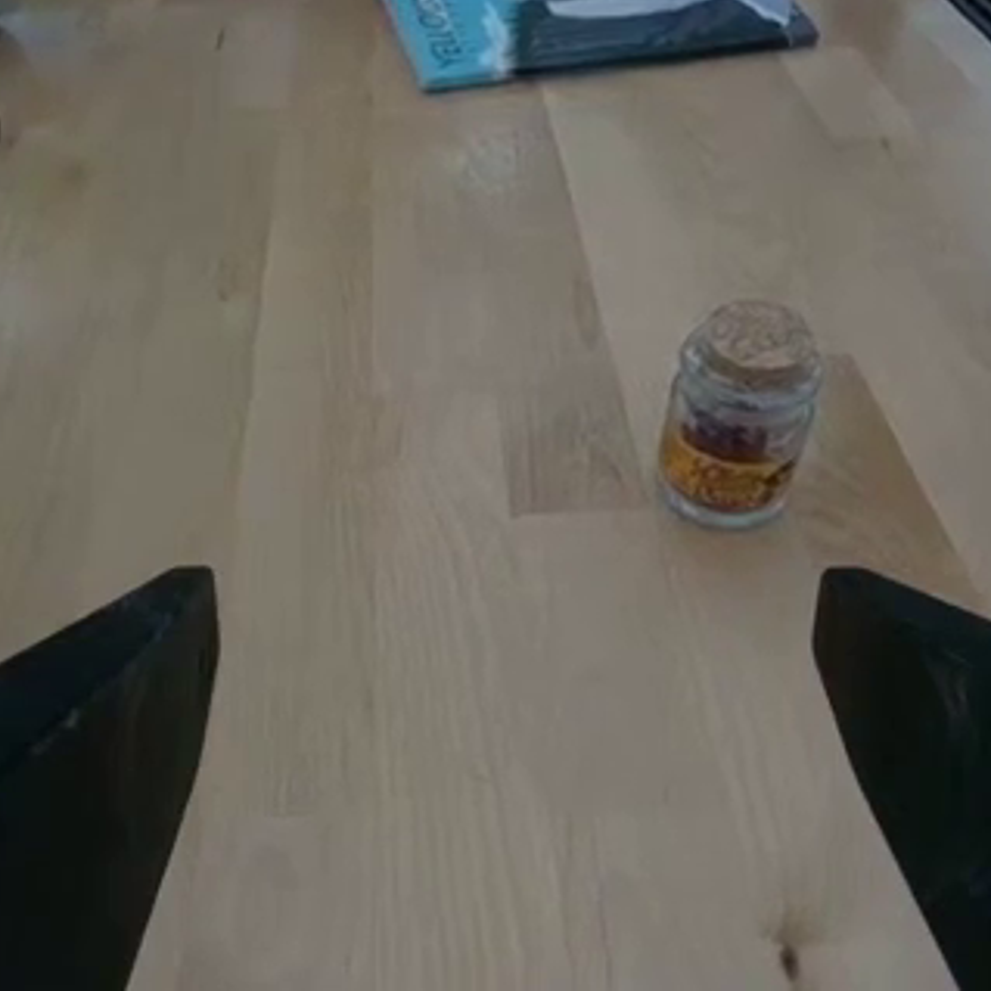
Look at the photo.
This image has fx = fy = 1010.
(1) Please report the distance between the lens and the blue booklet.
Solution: About 21.7 in
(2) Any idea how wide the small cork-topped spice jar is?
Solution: About 1.5 in
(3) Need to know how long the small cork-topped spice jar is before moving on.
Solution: About 2.6 in
